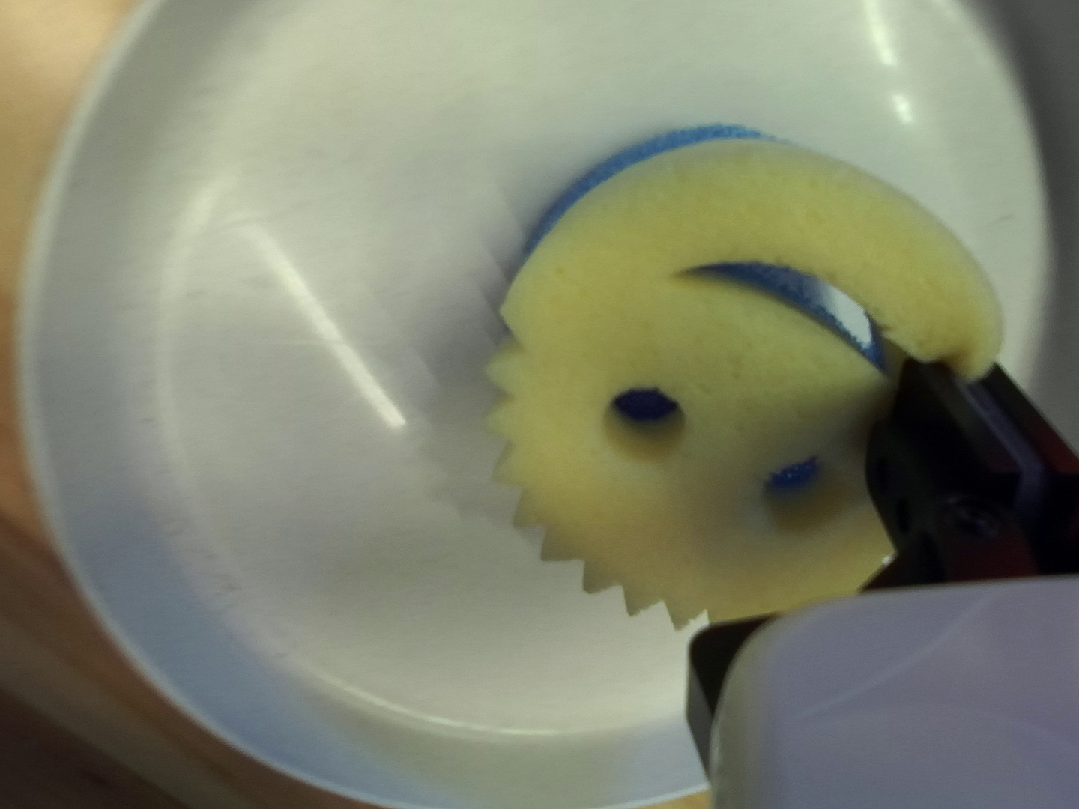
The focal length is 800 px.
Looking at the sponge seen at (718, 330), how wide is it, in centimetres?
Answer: 7.4cm
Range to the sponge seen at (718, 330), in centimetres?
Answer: 14.2cm
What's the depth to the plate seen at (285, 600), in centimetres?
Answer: 19.4cm
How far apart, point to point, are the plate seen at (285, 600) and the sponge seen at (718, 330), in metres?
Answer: 0.127m
